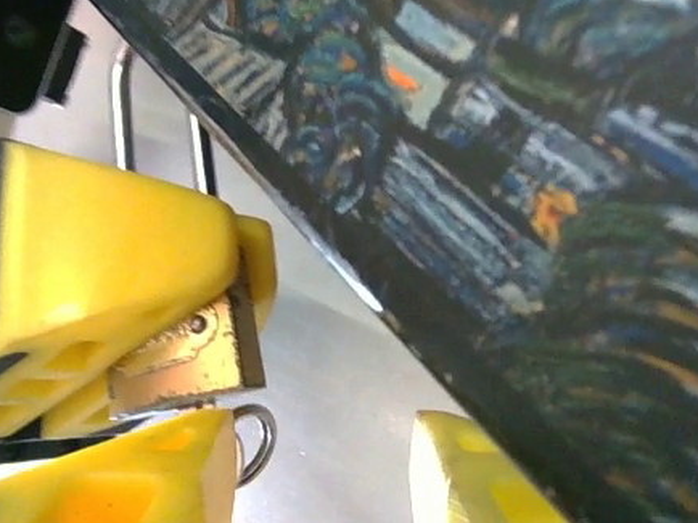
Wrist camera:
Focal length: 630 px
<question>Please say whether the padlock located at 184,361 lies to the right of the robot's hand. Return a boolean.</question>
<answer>false</answer>
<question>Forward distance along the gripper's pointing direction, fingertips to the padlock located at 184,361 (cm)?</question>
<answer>1.5 centimeters</answer>
